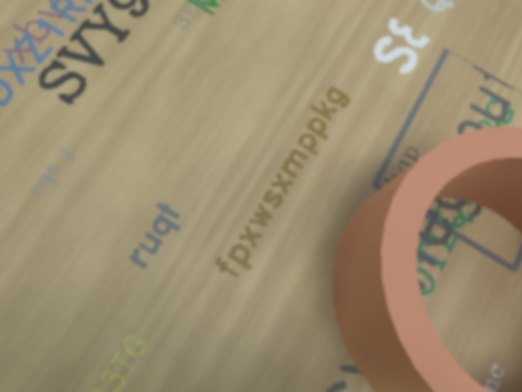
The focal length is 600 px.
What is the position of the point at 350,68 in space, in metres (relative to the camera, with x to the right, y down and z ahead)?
(0.037, -0.054, 0.252)

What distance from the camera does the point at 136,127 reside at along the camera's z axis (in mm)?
227

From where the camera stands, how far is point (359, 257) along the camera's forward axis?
199 millimetres

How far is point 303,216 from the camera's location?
0.756 ft

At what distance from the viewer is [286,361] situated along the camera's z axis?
0.704 ft

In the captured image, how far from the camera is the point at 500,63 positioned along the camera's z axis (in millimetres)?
267

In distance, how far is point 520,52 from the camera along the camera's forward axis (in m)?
0.27

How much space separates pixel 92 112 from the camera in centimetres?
22.6

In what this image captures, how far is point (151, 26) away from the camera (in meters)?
0.24

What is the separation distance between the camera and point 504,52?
269mm
